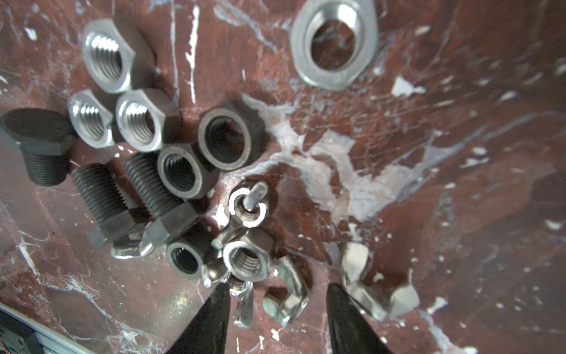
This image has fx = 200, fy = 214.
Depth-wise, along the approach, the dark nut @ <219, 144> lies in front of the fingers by 2 centimeters.
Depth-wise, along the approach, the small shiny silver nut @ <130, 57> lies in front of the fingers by 3 centimeters.
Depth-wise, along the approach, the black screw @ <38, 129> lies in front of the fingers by 4 centimeters.
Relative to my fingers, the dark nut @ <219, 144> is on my left.
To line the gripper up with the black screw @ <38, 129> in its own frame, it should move 12 centimeters to the left and 6 centimeters up.
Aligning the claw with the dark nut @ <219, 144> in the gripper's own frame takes 2 centimeters to the left and 6 centimeters up.
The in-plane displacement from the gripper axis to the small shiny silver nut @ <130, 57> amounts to 6 centimeters to the left and 9 centimeters up.
